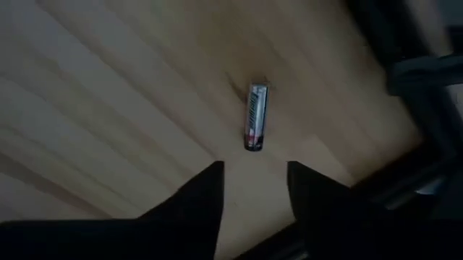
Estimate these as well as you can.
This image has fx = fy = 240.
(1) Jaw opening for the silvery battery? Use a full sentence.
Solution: For the silvery battery, the width is 0.013 m.
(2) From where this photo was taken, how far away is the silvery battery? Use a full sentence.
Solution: The silvery battery appears at a camera distance of 0.167 m.
